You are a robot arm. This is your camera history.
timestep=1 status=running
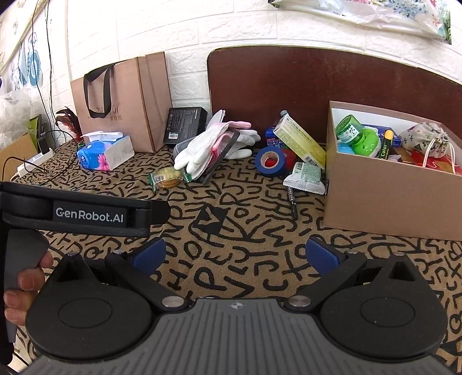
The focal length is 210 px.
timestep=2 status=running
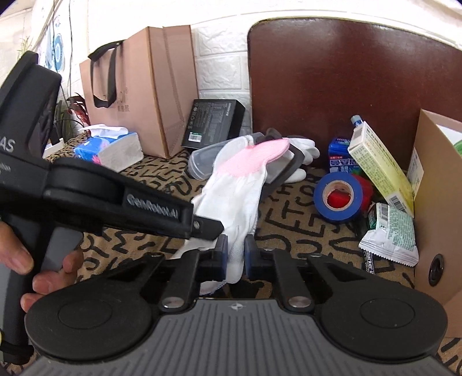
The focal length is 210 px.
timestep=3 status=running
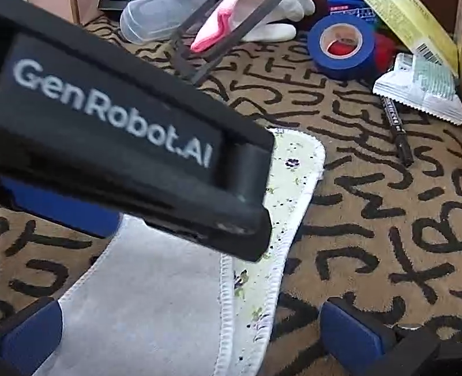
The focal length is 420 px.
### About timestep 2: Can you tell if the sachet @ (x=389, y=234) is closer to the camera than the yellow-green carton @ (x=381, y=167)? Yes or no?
Yes.

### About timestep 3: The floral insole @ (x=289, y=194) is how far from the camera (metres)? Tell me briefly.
It's 0.214 meters away.

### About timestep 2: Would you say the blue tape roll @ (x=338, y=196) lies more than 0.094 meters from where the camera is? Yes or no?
Yes.

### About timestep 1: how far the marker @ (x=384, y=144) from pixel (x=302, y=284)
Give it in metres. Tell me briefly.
It's about 0.232 meters.

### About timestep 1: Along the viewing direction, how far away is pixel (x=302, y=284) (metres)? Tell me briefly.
About 0.213 meters from the camera.

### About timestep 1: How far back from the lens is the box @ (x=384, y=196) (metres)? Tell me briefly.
It's roughly 0.224 meters from the lens.

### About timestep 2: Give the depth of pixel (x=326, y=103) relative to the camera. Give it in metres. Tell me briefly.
Depth: 0.304 meters.

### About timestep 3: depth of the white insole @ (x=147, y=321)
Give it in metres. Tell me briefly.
0.157 meters.

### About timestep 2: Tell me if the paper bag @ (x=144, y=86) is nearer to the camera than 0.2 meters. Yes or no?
No.

